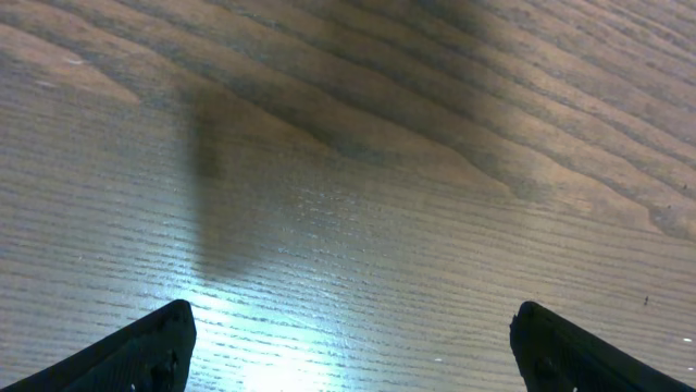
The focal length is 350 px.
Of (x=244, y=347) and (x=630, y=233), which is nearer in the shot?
(x=244, y=347)

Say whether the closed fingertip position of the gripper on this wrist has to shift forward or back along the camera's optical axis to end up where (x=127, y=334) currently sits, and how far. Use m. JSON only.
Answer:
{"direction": "back", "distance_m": 0.021}

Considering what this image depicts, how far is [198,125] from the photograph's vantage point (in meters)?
0.138

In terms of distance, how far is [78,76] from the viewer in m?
0.129

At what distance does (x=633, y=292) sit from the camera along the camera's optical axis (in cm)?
18.4

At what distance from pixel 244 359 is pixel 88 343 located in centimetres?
6.1

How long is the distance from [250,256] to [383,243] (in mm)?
57

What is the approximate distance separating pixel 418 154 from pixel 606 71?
0.333 ft

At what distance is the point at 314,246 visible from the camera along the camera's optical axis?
15.1 cm

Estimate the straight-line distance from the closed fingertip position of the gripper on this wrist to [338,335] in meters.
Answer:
0.069

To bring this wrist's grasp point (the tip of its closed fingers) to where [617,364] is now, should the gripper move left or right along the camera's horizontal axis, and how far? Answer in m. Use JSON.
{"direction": "right", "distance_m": 0.048}

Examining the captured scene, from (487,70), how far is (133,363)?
0.534 feet

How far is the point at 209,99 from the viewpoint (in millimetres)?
138

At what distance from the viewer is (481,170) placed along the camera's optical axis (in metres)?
0.161

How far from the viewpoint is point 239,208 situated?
5.68 inches

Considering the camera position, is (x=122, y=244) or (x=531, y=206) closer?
(x=122, y=244)

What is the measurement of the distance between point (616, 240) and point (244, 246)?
182 millimetres

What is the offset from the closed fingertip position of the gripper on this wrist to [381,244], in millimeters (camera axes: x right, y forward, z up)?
(15, 61, 13)

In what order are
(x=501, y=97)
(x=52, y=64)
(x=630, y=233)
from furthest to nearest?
(x=630, y=233) → (x=501, y=97) → (x=52, y=64)

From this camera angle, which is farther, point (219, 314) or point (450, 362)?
point (450, 362)

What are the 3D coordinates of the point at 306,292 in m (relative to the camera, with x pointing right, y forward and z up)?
(-0.019, 0.153, -0.041)

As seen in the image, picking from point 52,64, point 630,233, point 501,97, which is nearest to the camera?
point 52,64

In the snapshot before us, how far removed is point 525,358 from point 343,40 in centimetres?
12.7

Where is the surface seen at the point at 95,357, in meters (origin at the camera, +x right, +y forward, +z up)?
(-0.047, 0.065, -0.030)

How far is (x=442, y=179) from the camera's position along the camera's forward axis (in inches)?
6.22

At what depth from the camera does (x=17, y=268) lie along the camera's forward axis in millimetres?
132

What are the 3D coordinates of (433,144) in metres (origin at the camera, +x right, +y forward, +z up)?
(0.037, 0.155, 0.023)
